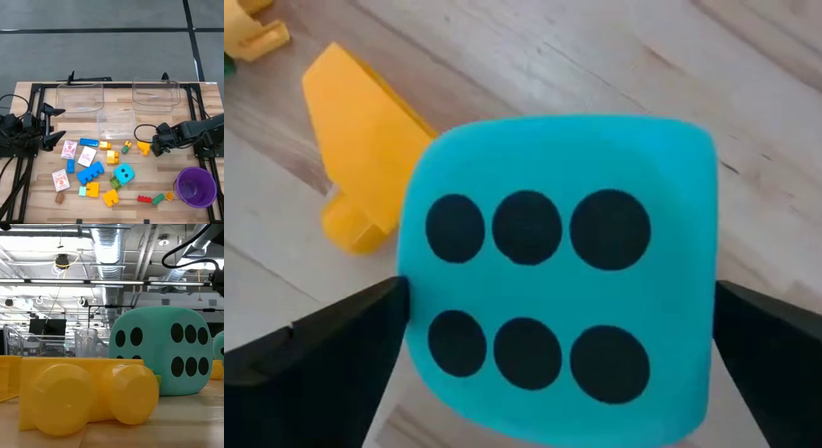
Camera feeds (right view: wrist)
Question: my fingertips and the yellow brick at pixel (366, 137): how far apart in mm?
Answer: 91

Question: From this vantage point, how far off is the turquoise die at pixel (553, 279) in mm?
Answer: 95

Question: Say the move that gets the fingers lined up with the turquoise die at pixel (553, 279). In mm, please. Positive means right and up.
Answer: (-3, 10)

